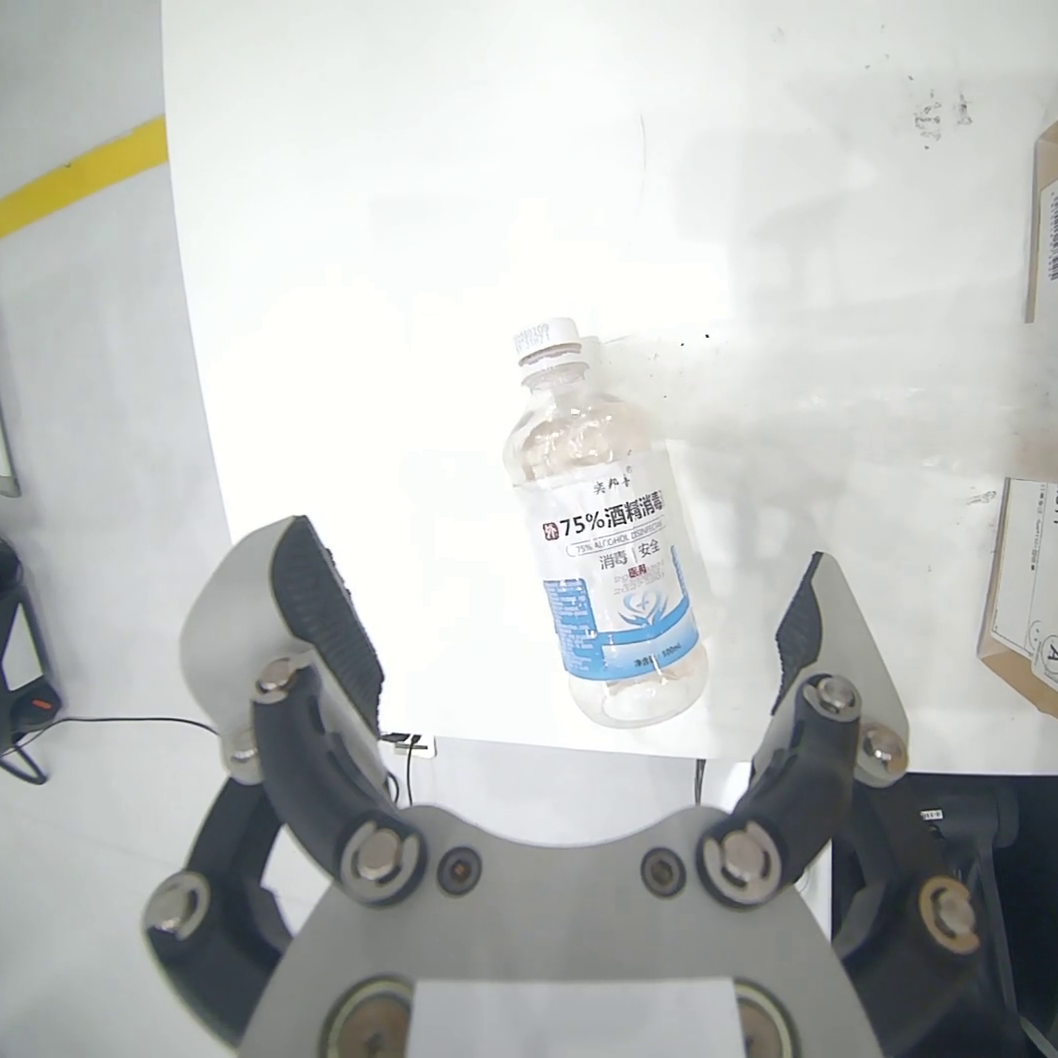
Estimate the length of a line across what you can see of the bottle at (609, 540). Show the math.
Actual size ~ 17.4 cm
Opposite edges: (546, 321), (661, 720)
Size in the image = sqrt((661 - 546)**2 + (720 - 321)**2) = 415 px
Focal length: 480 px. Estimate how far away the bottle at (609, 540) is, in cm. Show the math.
Distance from the camera = focal length * actual size / size in the image = 480 * 17.4 / 415 = 20.1 cm
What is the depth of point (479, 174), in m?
0.230
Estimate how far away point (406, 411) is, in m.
0.265
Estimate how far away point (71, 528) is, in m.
1.173
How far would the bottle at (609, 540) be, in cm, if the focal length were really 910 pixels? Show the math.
Distance from the camera = focal length * actual size / size in the image = 910 * 17.4 / 415 = 38.2 cm
